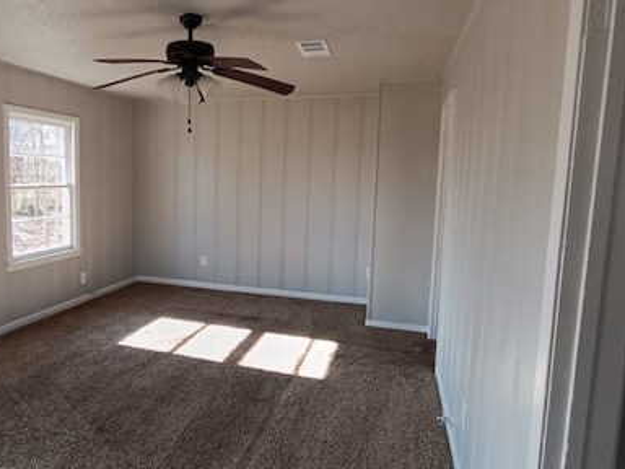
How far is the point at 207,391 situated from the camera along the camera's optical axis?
326 cm

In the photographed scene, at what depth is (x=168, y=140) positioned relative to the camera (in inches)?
237

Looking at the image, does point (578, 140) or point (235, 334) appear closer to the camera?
point (578, 140)

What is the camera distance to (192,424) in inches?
111

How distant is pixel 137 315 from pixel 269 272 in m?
1.72

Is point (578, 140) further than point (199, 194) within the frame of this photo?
No

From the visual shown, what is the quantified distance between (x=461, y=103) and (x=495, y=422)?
2.02 m

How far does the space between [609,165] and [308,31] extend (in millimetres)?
2598

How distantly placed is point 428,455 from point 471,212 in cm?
127

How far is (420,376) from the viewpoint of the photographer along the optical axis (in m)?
3.80

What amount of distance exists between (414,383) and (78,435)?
2.23m

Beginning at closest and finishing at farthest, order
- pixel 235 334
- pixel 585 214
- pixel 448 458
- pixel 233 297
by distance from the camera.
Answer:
pixel 585 214, pixel 448 458, pixel 235 334, pixel 233 297

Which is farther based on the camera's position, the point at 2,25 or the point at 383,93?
the point at 383,93

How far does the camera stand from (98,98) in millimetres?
5243

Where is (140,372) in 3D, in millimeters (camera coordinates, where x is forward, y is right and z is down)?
(3497, -1227, 984)

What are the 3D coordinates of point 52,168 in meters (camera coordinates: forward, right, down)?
(4.74, -2.58, -0.66)

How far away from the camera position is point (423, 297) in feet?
16.1

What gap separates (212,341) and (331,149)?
8.37 ft

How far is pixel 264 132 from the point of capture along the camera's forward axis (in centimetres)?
579

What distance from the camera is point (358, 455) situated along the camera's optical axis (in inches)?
106

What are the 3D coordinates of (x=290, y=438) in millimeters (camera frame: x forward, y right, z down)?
(2773, -127, 1108)

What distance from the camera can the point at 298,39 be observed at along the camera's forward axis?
332 centimetres

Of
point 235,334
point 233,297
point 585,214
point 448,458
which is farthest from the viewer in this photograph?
point 233,297
